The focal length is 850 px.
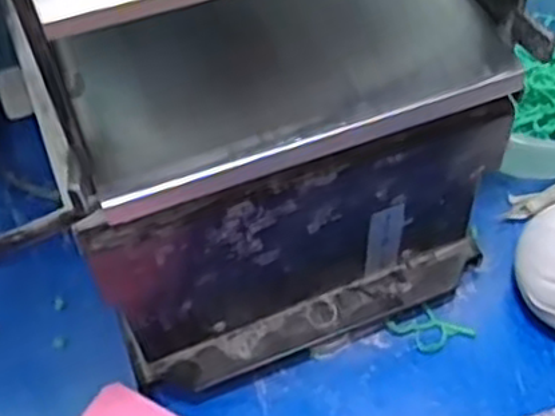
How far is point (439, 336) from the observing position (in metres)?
0.371

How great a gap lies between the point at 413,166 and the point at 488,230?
0.355ft

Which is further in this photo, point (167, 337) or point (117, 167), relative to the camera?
point (167, 337)

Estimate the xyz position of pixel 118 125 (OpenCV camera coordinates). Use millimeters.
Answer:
(-45, -24, 255)

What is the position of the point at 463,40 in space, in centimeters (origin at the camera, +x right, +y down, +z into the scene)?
(6.1, -5.5, 27.2)

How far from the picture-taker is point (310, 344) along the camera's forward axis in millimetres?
362

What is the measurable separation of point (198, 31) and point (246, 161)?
54 millimetres

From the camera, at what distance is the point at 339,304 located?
36.7 centimetres

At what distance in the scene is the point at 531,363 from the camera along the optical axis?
36.3 centimetres

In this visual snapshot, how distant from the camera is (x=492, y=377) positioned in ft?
1.184

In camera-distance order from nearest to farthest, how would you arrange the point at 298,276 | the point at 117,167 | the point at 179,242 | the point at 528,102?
the point at 117,167 < the point at 179,242 < the point at 298,276 < the point at 528,102

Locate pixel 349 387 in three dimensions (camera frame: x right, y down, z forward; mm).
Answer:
(31, 76, 363)

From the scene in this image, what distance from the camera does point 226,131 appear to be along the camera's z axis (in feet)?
0.830

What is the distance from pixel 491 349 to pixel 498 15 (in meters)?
0.160

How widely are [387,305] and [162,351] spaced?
9.5cm

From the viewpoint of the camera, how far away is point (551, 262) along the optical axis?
0.352 m

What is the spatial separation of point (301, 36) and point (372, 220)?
9.2 cm

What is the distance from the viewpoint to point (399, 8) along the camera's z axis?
28.0 cm

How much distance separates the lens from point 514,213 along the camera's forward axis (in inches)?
15.65

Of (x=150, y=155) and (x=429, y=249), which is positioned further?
(x=429, y=249)

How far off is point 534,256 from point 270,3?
0.163 meters

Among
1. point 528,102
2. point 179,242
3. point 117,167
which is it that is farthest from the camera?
point 528,102

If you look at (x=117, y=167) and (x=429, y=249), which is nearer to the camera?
(x=117, y=167)
